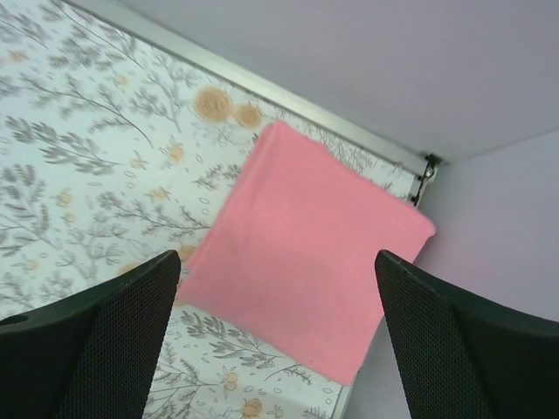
1. Would the hand remain short of the folded salmon-pink t-shirt @ 306,218 following a 400 mm forward move along its axis? Reply YES or NO.
NO
2. Estimate the left/right move needed to align the gripper with the folded salmon-pink t-shirt @ 306,218. [mm] Roughly is fine.
From here, 30 mm right.
